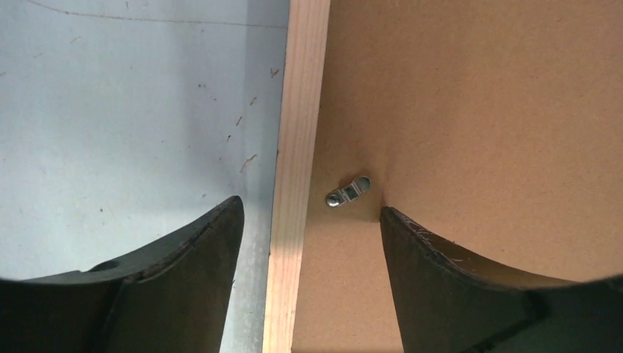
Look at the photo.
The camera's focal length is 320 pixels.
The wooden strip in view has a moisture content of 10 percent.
<question>left or right of the jaws: the small metal turn clip at <349, 192></question>
<answer>Right</answer>
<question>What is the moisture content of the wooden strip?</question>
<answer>The moisture content of the wooden strip is 10 percent.</answer>
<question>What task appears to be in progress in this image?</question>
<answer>The gripper appears to be approaching a small metal clip on a brown board, possibly to turn or grasp it.</answer>
<question>How much approach distance remains between the fingertips and the small metal turn clip at <349, 192>? Roughly is fine.</question>
<answer>~10 mm</answer>
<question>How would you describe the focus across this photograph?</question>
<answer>The central area is reasonably clear, while the gripper fingers in the foreground appear blurred.</answer>
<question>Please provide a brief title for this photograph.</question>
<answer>Gripper Above a Small Metal Clip</answer>
